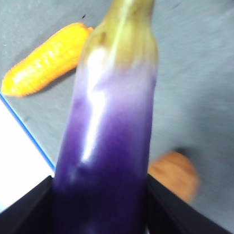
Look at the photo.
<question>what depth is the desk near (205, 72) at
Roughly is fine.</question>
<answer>It's about 326 mm away.</answer>
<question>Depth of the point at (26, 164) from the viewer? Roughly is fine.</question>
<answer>Depth: 326 mm.</answer>
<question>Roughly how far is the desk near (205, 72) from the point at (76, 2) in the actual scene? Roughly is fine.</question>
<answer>approx 190 mm</answer>
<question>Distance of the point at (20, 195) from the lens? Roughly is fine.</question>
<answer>322 mm.</answer>
